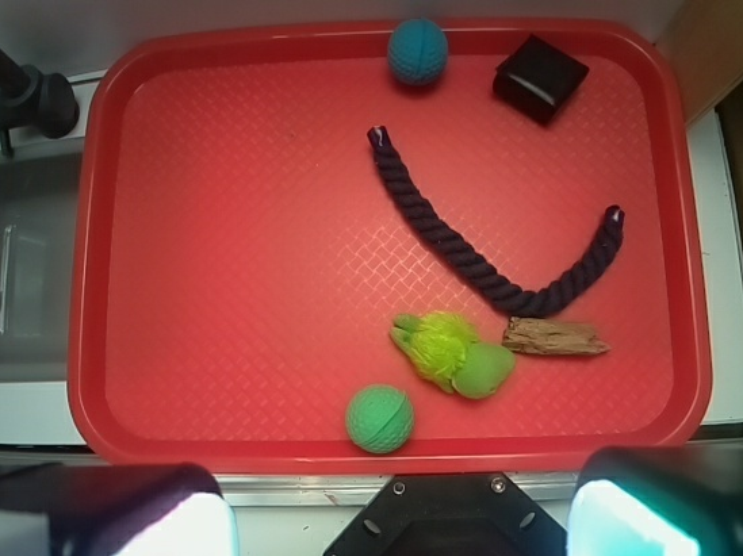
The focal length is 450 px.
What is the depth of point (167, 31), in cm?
31.5
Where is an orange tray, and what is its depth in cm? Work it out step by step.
Pixel: (219, 271)
Edge pixels: (76, 251), (697, 241)
Apparent size = √((697 − 76)² + (251 − 241)²) = 621 px
Physical size ≈ 42.3 cm
Distance from the camera = focal length × physical size ÷ apparent size = 450 × 42.3 ÷ 621 = 30.7 cm
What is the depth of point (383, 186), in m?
0.31
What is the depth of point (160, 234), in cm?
31.1
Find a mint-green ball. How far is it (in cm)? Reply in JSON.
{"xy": [380, 417], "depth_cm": 26.4}
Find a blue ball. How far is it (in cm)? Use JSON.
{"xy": [420, 52], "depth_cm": 29.6}
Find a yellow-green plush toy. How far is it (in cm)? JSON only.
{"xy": [451, 352], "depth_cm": 26.8}
